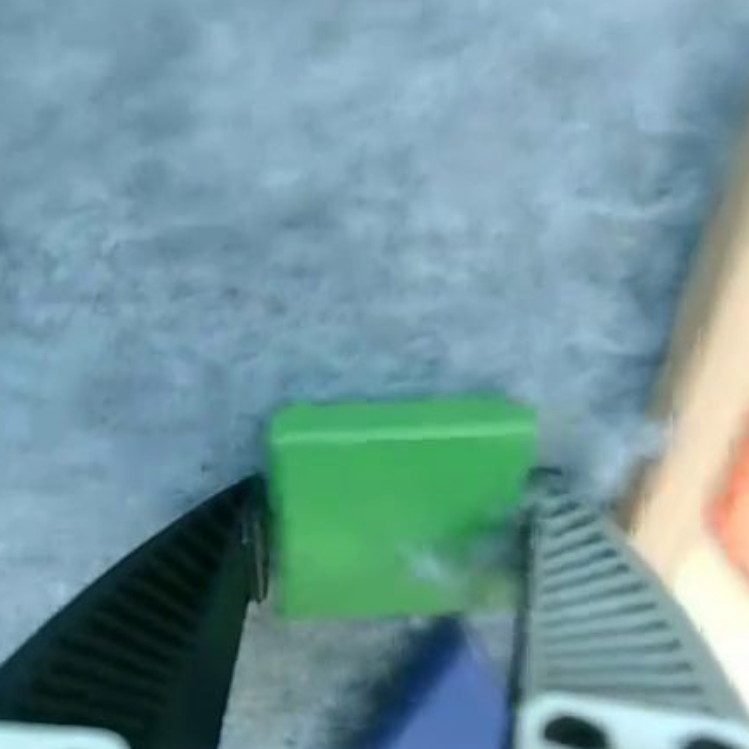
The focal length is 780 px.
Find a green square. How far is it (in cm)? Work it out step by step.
Position in the image: (377, 485)
Endpoints: (274, 512), (513, 504)
Span in the image = √((513 − 274)² + (512 − 504)²) = 239 px
Real span ≈ 3.3 cm
Distance from the camera = focal length × real span / span in the image = 780 × 3.3 / 239 = 10.8 cm
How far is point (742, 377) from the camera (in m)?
0.09
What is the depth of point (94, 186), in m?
0.09
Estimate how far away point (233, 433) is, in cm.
10.8
